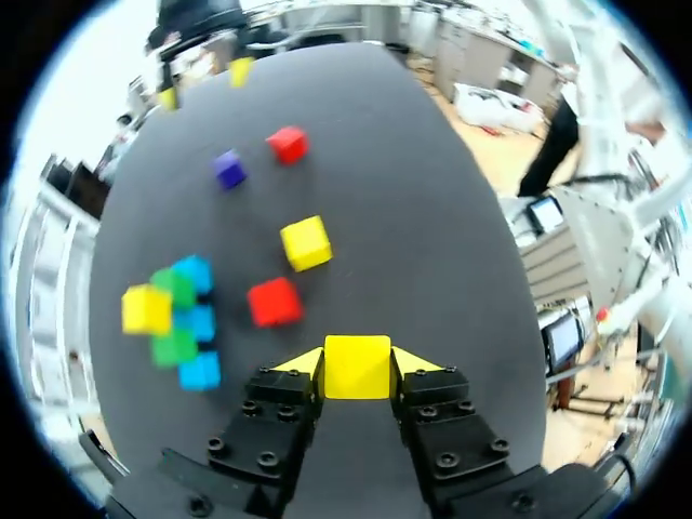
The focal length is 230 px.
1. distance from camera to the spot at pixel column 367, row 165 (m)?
0.242 m.
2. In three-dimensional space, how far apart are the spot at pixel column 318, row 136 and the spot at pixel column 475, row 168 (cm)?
20.6 cm.
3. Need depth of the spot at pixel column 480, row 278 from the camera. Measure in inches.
8.0 in.
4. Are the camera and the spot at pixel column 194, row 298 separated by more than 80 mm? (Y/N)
Y.
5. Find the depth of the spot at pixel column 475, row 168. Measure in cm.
24.6 cm.
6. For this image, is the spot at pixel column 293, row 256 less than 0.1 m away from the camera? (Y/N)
N.
